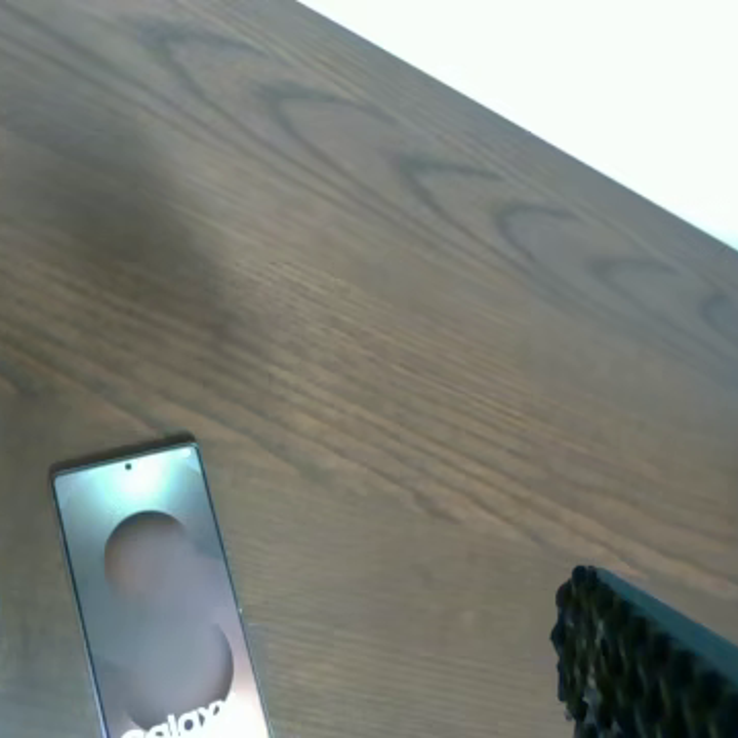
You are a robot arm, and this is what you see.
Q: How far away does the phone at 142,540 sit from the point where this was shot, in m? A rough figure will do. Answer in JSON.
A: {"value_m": 0.33}
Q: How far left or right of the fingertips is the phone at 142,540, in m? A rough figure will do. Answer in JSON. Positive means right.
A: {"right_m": -0.06}
